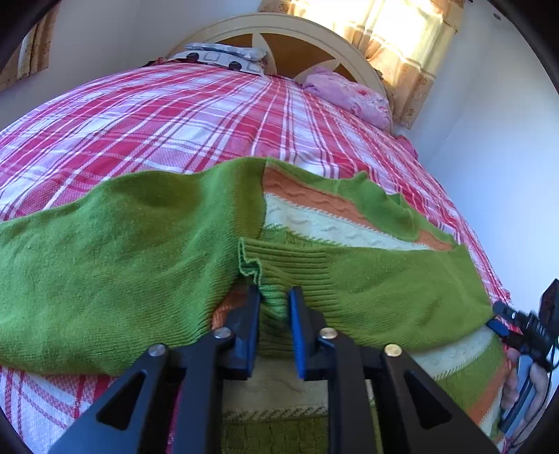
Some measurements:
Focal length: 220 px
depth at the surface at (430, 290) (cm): 16.8
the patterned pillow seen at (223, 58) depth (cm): 90.5
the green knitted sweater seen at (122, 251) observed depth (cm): 10.6
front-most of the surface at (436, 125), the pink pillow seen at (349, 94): pink pillow seen at (349, 94)
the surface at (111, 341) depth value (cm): 6.9
